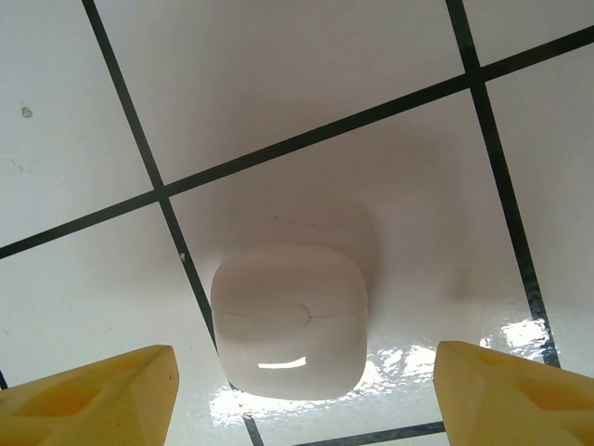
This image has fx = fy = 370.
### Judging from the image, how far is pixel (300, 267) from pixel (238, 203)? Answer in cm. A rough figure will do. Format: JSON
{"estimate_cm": 3}

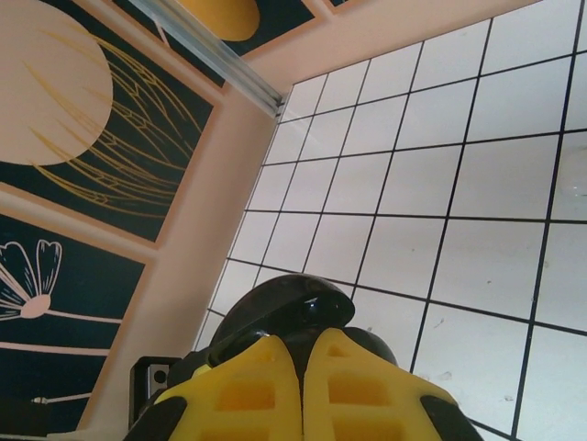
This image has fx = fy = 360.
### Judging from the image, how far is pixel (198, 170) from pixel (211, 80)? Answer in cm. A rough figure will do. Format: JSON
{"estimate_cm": 19}

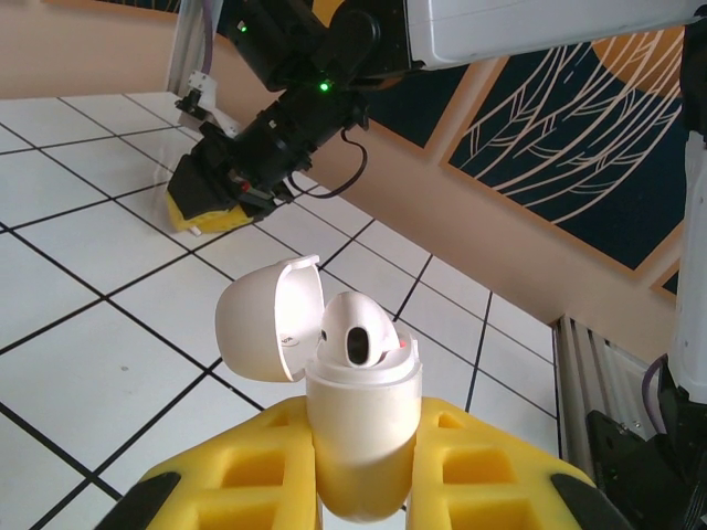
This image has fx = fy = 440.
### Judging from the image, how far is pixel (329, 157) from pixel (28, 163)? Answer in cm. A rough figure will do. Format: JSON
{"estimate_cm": 41}

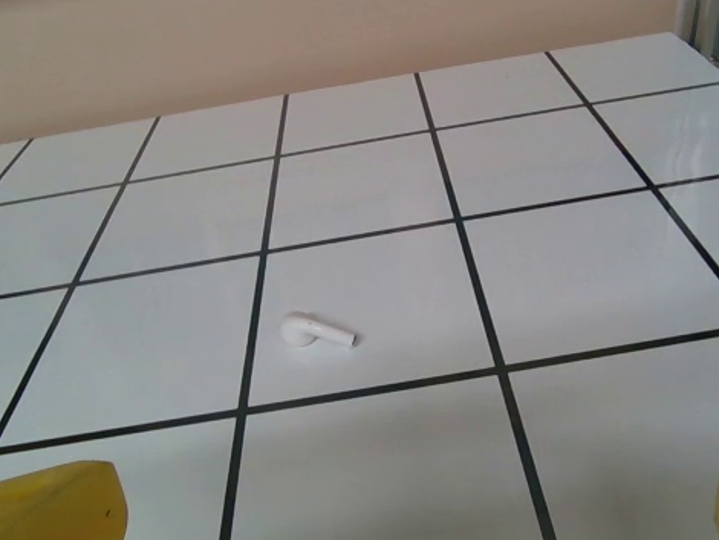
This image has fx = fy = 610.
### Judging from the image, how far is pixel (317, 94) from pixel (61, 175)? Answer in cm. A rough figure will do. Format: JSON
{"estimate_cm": 19}

